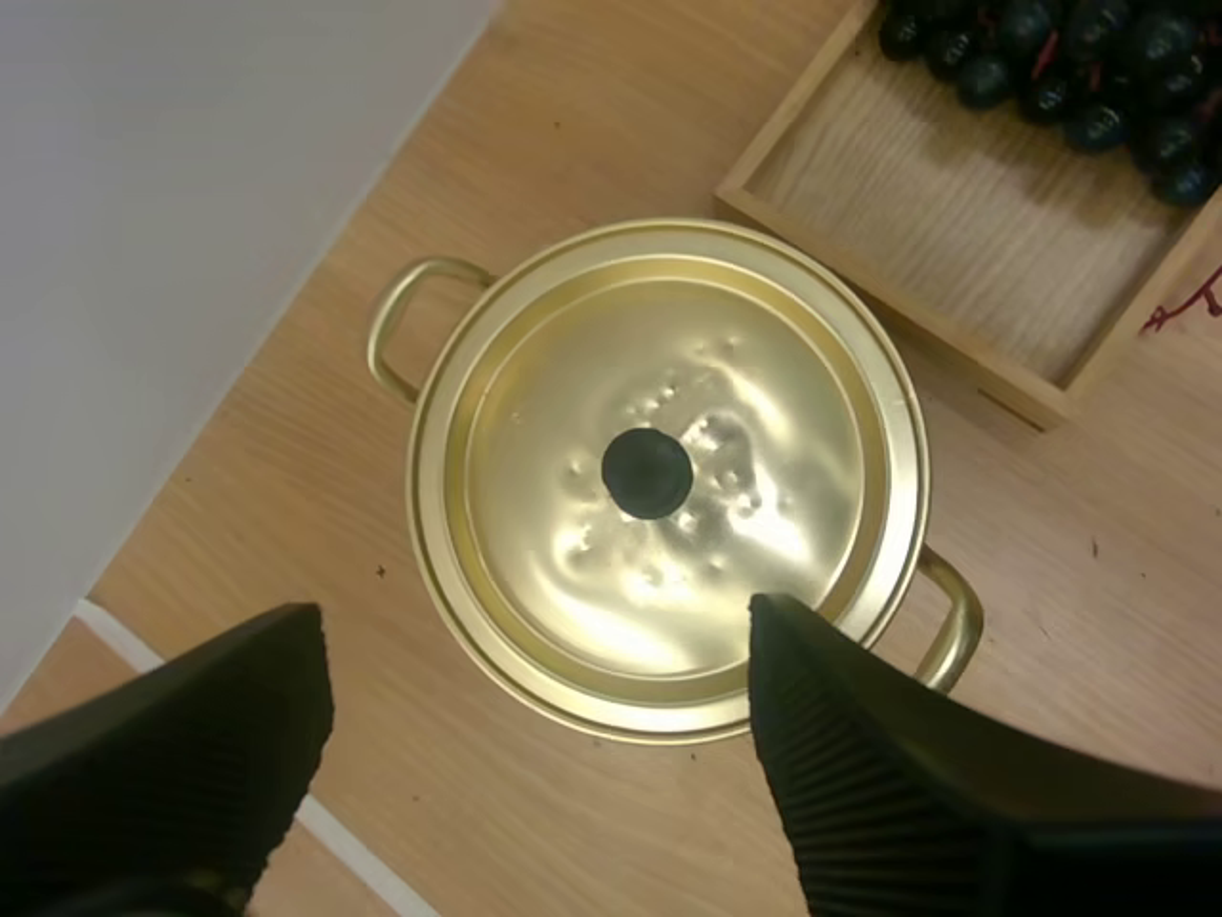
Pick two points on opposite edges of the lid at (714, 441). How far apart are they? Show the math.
Real size ~ 17.1 cm
Edges: (449, 621), (879, 329)
Size in pixels = sqrt((879 - 449)**2 + (621 - 329)**2) = 520 px
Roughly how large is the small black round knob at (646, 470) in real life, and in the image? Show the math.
Real size ~ 2.8 cm
Edges: (626, 430), (667, 513)
Size in pixels = sqrt((667 - 626)**2 + (513 - 430)**2) = 93 px
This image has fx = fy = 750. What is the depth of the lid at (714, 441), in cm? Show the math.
Distance = focal length * real size / size in pixels = 750 * 17.1 / 520 = 24.7 cm
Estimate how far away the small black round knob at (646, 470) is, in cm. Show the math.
Distance = focal length * real size / size in pixels = 750 * 2.8 / 93 = 22.6 cm
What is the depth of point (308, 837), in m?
0.326
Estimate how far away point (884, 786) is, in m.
0.070
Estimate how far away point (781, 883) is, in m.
0.291
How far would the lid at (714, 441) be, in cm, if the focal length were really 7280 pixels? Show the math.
Distance = focal length * real size / size in pixels = 7280 * 17.1 / 520 = 239.4 cm
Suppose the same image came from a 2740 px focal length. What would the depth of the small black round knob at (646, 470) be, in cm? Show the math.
Distance = focal length * real size / size in pixels = 2740 * 2.8 / 93 = 82.5 cm
